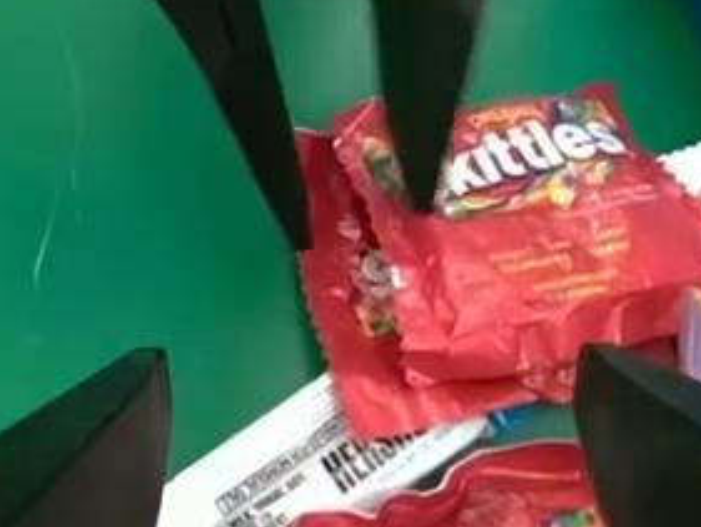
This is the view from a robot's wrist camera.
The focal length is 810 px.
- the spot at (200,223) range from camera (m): 0.190
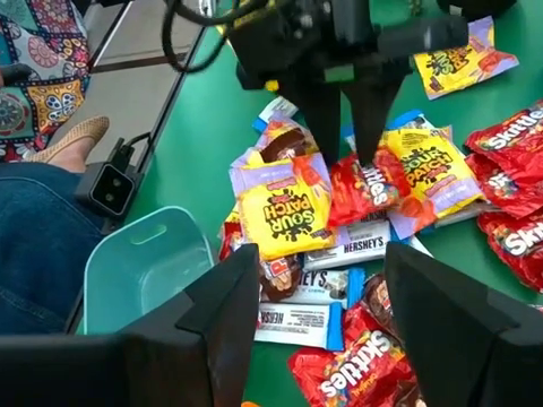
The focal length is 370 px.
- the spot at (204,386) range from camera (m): 0.058
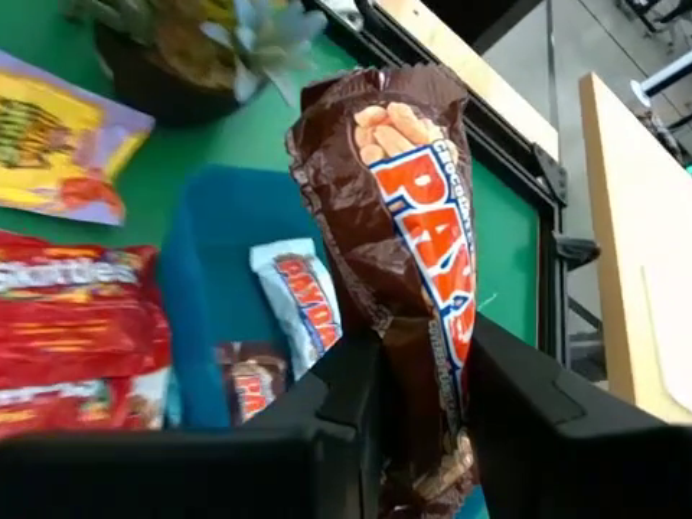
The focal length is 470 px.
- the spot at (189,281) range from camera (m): 0.199
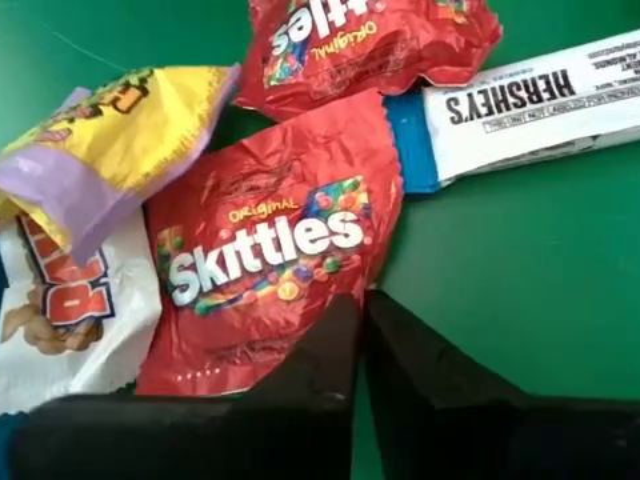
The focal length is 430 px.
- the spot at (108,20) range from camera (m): 0.174
